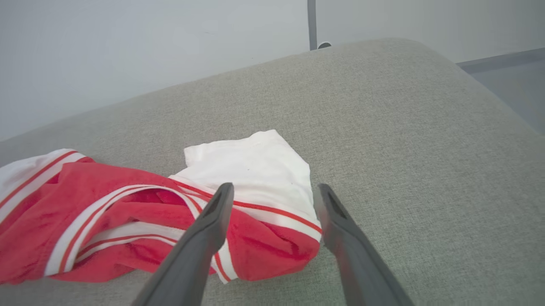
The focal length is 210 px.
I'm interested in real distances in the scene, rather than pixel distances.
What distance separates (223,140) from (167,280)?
19.9 cm

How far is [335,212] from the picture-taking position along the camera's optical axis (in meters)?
0.086

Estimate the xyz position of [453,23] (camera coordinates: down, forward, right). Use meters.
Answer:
(-0.363, 0.564, 0.511)

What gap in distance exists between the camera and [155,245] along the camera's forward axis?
0.168 m

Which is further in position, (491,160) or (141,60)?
(141,60)

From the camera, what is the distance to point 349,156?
209mm

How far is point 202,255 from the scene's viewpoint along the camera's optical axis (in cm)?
7.0

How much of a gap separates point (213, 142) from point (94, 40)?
18.85 inches

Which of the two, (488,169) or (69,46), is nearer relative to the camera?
(488,169)

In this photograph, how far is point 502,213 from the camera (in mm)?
154

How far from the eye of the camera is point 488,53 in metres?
0.639

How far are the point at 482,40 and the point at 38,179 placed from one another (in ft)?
3.409

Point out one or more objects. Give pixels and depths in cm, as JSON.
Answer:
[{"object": "garment", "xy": [106, 203], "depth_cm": 15.9}]

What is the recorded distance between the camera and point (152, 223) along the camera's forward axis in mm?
160

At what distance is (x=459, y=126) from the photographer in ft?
0.699

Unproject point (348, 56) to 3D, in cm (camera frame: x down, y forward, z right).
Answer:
(-15.6, 33.9, 12.4)

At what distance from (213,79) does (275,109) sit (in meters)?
0.163

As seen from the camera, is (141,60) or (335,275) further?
(141,60)
